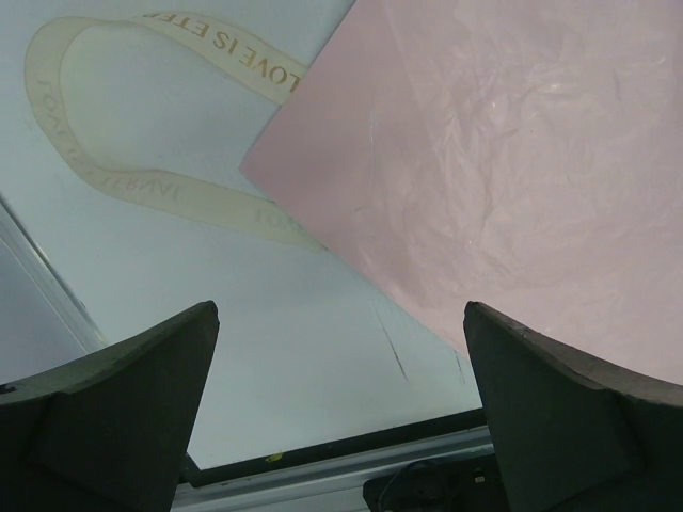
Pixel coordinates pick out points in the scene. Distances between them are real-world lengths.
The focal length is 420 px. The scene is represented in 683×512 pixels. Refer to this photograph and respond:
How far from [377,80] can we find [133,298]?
0.216 metres

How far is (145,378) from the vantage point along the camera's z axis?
0.096 metres

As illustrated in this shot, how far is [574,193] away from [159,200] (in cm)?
24.6

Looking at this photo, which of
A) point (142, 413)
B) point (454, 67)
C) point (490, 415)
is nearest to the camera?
point (142, 413)

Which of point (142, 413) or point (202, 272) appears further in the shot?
point (202, 272)

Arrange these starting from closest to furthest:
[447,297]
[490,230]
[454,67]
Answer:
[454,67]
[490,230]
[447,297]

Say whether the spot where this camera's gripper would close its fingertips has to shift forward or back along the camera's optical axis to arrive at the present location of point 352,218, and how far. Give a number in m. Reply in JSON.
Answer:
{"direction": "forward", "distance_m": 0.103}

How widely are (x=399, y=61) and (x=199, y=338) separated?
171 millimetres

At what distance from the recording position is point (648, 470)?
0.061 m

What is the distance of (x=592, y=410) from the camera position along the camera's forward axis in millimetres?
72

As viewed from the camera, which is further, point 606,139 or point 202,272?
point 202,272

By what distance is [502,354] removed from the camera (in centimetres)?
11.4

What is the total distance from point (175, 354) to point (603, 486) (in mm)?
101

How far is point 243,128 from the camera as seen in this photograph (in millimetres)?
236

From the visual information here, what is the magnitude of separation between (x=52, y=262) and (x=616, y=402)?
328 mm

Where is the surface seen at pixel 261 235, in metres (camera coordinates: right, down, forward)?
(-0.052, -0.017, 0.263)

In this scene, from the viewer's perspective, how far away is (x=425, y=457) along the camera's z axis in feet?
1.094

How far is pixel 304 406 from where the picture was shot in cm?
32.2

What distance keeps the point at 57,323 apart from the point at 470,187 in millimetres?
306

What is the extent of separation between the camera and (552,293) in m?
0.265

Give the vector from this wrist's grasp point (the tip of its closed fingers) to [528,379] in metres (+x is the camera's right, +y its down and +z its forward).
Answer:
(0.045, 0.010, -0.052)

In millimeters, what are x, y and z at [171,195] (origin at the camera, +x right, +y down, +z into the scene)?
(-106, -41, 255)

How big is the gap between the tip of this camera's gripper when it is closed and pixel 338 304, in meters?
0.132

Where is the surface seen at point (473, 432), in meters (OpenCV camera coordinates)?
(0.100, 0.132, 0.325)

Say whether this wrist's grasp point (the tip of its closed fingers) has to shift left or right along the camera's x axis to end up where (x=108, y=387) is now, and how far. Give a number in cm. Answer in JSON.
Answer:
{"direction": "left", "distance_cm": 4.5}

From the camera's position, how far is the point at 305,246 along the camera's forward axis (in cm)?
26.5

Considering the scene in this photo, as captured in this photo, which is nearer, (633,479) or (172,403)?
(633,479)
